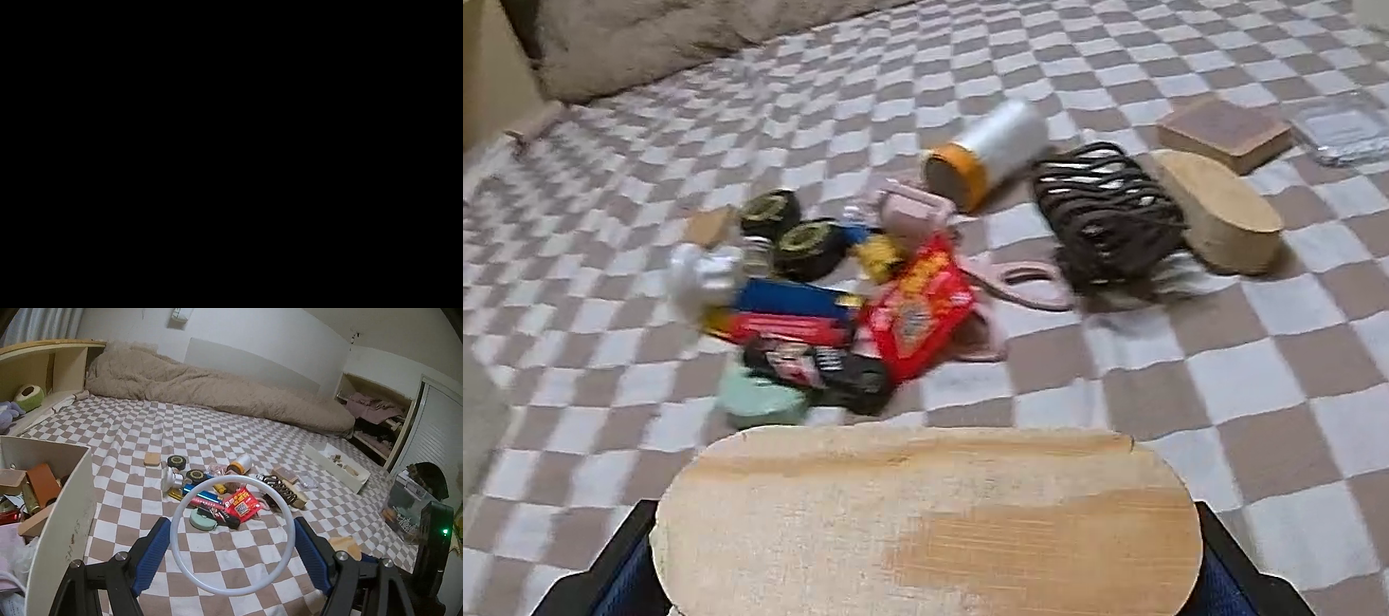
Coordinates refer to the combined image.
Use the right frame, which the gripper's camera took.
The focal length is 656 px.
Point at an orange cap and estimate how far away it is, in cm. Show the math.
Pixel: (968, 178)
Endpoints: (927, 155), (986, 194)
Size in pixels = √((986 − 927)² + (194 − 155)²) = 71 px
True size ≈ 4.3 cm
Depth = focal length × true size ÷ size in pixels = 656 × 4.3 ÷ 71 = 39.7 cm
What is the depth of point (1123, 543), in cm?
9.0
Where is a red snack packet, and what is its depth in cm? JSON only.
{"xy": [918, 319], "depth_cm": 30.4}
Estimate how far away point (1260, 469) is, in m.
0.206
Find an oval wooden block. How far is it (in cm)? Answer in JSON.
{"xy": [928, 555], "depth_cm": 9.0}
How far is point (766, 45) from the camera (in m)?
0.882
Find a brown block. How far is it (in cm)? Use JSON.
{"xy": [1225, 130], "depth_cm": 36.8}
